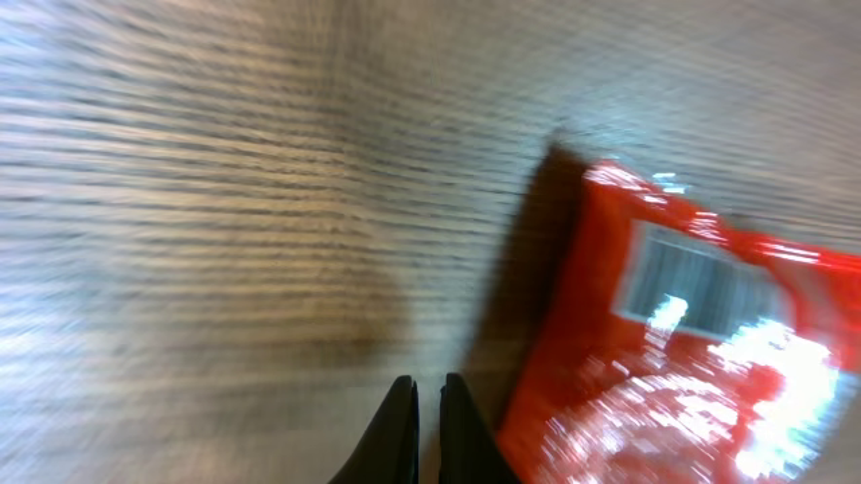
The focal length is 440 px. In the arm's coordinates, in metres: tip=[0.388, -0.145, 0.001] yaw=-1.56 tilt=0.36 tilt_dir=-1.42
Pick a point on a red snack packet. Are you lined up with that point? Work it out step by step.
Red snack packet: at (686, 387)
Spot straight below the gripper: (411, 366)
Error right in the picture ~ 0.059 m
Error up in the picture ~ -0.003 m
Picture right, in the arm's axes = (cos(yaw), sin(yaw)) = (cos(-1.56), sin(-1.56)) = (0.011, -1.000)
Picture up, in the arm's axes = (-sin(yaw), cos(yaw)) = (1.000, 0.011)
Move = error right * picture right + error up * picture up = 0.059 * (0.011, -1.000) + (-0.003) * (1.000, 0.011) = (-0.002, -0.059) m
Goal = tip + move = (0.388, -0.145) + (-0.002, -0.059) = (0.386, -0.204) m
Distance to move = sqrt((-0.002)**2 + (-0.059)**2) = 0.059 m
Lined up (within 0.02 m)? 0.059 >= 0.02, so no
